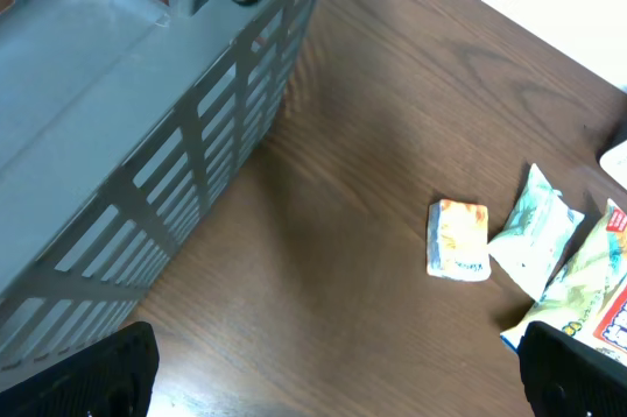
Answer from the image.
Could you estimate how far the yellow snack bag at (618,296) is from the camera?
1: 67.2 cm
2: 36.7 cm
3: 122.8 cm
2
how far is the yellow snack bag at (618,296) off the gripper centerline, left or right?
1: 27.8 cm left
2: 27.8 cm right
2
